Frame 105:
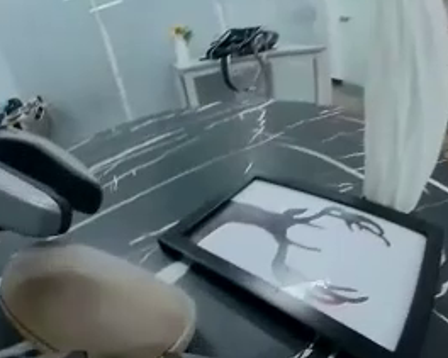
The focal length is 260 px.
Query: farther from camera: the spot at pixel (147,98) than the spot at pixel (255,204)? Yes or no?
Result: yes
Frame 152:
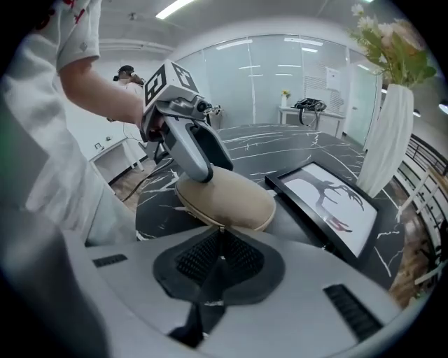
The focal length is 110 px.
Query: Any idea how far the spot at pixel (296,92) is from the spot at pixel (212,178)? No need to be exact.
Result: approximately 2.8 m
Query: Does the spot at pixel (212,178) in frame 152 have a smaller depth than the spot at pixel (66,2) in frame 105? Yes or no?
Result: yes
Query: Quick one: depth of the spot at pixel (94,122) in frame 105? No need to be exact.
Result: approximately 2.5 m
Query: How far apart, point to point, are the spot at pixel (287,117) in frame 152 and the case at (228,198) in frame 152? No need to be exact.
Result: approximately 1.8 m
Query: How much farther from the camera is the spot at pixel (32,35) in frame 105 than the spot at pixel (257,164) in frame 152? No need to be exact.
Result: 1.7 m
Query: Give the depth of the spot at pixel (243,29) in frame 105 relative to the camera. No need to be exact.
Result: approximately 1.8 m
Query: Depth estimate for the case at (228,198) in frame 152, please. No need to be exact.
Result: approximately 0.1 m
